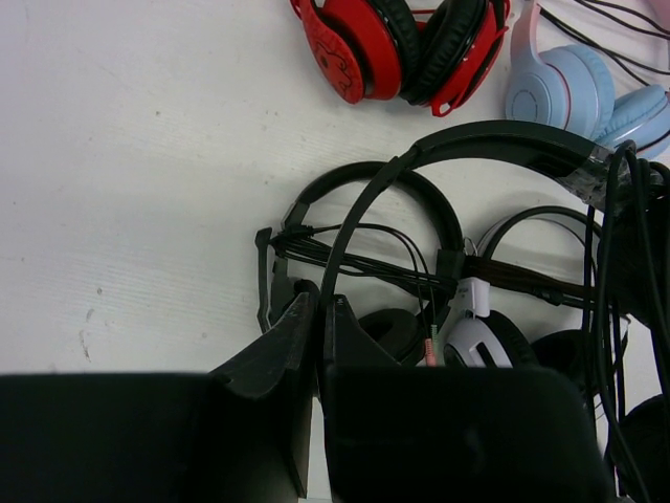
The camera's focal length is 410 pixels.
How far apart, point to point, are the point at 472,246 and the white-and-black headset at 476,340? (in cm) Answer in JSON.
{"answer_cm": 8.3}

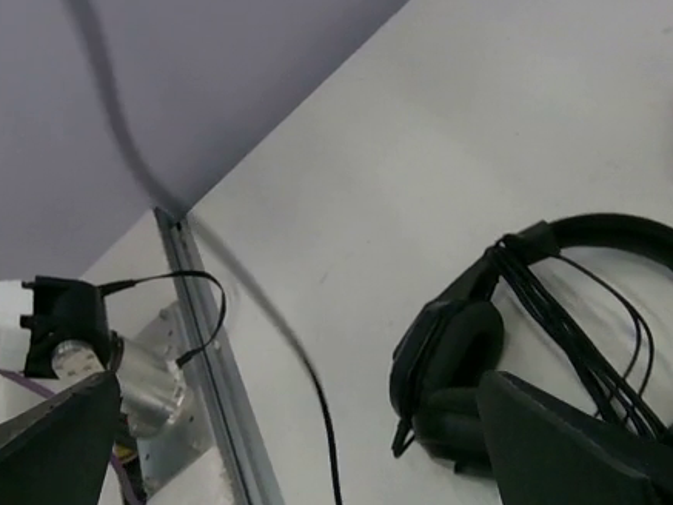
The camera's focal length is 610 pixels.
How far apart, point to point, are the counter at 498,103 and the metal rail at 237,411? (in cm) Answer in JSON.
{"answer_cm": 35.6}

